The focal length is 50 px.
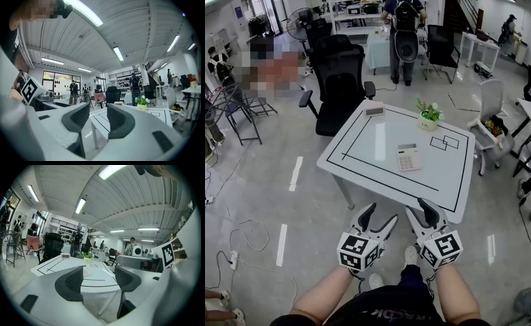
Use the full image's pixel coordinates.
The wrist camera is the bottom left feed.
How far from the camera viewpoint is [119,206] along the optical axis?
1.641 meters

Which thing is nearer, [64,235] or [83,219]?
[64,235]

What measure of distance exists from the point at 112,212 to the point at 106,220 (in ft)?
2.439

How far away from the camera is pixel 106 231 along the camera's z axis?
497.9 cm

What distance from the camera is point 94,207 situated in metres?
2.018

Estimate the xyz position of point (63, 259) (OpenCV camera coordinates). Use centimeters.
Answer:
(-50.5, 21.1, 53.9)

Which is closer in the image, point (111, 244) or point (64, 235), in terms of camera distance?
point (64, 235)

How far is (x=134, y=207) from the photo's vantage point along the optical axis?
54.82 inches

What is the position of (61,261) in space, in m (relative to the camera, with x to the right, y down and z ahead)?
(-0.474, 0.217, 0.472)

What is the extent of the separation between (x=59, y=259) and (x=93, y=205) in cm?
251.7

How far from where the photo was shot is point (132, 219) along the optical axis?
85.98 inches

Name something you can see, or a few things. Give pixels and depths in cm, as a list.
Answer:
- calculator (87, 272): 42.0 cm

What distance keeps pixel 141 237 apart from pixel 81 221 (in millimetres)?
6223

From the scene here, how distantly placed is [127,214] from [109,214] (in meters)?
0.989

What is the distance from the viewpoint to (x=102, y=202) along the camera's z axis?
163.0 centimetres

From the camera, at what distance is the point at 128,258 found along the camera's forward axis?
4.19 inches

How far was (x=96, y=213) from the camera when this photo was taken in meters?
2.539

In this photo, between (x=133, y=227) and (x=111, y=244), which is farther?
(x=111, y=244)
